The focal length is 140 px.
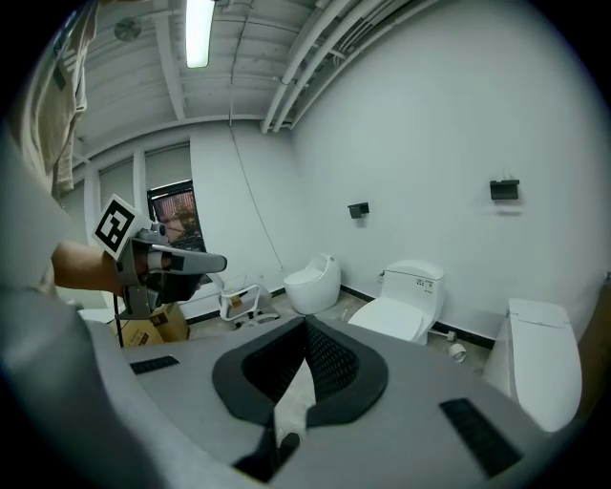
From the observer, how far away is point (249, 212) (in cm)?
186.1

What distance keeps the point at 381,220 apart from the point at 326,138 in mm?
1122

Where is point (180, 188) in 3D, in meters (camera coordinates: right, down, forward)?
(-1.746, -0.784, 1.559)

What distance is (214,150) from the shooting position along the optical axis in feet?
5.127

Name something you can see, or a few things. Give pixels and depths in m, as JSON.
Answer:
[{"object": "oval toilet", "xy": [315, 283], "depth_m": 1.447}]

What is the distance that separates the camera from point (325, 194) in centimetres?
176.0

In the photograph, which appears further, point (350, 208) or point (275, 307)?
point (275, 307)

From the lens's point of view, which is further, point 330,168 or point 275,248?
point 275,248

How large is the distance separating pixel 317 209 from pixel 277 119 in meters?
1.402

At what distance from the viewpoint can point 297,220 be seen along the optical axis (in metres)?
2.181

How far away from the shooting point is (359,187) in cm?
130.1

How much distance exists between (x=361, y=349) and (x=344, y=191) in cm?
160.1

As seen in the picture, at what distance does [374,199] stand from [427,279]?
80.4 cm

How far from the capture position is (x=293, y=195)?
2136 mm

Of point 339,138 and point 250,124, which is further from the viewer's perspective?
point 250,124

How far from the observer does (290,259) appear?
2170 mm

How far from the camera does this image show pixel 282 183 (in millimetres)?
2046

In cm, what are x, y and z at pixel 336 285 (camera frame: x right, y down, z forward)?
(33.5, 45.0, 156.7)
